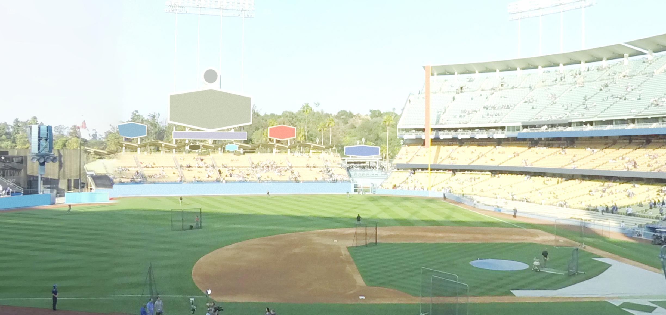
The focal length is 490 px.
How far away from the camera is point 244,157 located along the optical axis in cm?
7475

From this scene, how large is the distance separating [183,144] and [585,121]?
5274cm

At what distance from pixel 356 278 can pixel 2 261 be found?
692 inches

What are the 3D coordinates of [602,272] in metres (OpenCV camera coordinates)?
(13.40, 5.74, 24.52)

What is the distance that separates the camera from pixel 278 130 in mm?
76938

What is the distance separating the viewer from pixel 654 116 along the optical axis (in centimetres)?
4778

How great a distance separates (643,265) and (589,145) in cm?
3323

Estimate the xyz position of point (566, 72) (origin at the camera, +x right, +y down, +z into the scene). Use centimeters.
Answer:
(3182, -1157, 6712)

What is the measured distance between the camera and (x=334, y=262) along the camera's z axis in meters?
26.7

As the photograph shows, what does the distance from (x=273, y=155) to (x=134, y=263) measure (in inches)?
2073

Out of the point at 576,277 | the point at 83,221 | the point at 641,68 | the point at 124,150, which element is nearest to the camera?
the point at 576,277

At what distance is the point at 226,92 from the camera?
6769 centimetres

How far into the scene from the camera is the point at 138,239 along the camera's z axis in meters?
30.4

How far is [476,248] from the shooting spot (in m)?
30.2

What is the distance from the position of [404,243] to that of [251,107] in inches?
1674

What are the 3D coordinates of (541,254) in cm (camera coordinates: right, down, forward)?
(1193, 554, 2825)

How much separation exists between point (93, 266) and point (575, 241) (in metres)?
29.1

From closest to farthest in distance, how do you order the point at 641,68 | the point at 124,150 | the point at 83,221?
1. the point at 83,221
2. the point at 641,68
3. the point at 124,150

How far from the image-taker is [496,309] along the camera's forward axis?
18828mm

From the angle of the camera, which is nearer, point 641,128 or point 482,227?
point 482,227

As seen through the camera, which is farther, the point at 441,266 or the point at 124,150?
the point at 124,150

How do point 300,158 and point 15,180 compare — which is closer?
point 15,180

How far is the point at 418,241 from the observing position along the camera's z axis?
3269 centimetres
